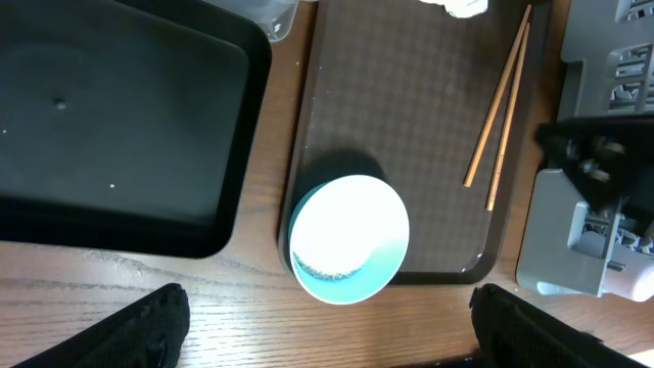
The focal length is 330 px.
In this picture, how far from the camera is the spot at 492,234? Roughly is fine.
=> 17 in
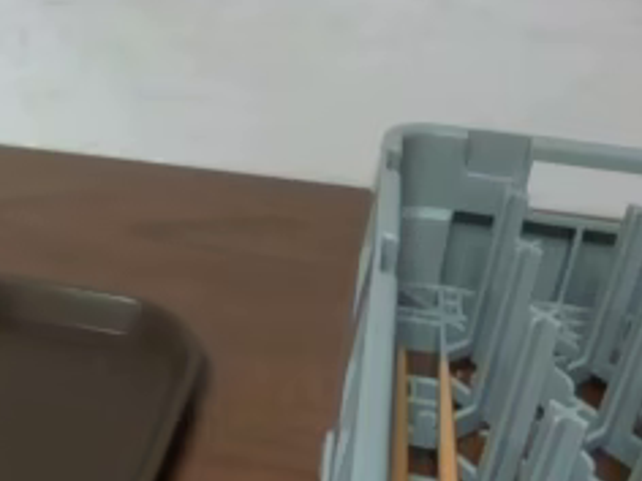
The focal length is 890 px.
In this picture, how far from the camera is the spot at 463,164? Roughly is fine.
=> 18 in
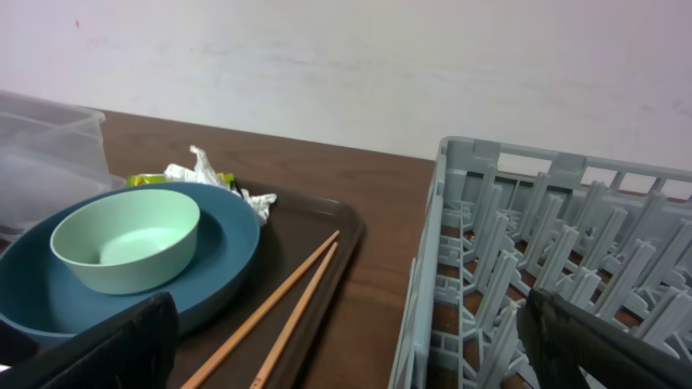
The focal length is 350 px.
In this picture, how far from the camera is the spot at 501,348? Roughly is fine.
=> 9 in
